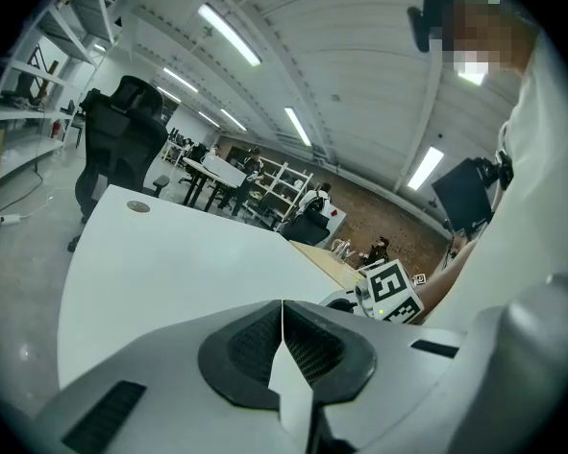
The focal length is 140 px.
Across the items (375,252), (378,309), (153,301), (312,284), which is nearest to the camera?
(153,301)

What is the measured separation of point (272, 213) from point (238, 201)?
124.9 centimetres

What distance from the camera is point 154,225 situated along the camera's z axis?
25.0 cm

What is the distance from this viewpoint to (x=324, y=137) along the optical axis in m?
3.104

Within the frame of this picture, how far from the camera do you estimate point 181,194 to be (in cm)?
257.5

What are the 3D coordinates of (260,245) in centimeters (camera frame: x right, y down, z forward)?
(-8.7, 6.9, 54.4)

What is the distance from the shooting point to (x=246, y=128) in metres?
4.554

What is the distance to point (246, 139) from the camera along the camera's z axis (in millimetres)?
4763

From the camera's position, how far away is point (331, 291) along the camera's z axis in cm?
52.1

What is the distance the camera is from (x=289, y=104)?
8.590 feet

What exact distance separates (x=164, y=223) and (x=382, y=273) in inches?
17.72

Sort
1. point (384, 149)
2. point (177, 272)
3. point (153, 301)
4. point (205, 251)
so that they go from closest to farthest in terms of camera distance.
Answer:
point (153, 301)
point (177, 272)
point (205, 251)
point (384, 149)

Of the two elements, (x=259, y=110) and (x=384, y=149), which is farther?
(x=259, y=110)

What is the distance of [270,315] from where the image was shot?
0.084 metres

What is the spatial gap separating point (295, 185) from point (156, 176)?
11.591ft

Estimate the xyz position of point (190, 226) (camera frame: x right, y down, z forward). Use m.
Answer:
(-0.250, -0.004, 0.350)

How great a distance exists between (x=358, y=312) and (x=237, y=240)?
385 mm

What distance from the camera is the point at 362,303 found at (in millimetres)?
208

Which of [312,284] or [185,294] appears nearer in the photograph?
[185,294]

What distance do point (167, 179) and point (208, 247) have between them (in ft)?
3.382

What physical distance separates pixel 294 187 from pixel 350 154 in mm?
1699

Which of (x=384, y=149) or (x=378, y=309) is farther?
(x=384, y=149)

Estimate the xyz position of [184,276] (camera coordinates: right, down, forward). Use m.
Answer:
(-0.162, 0.081, 0.200)
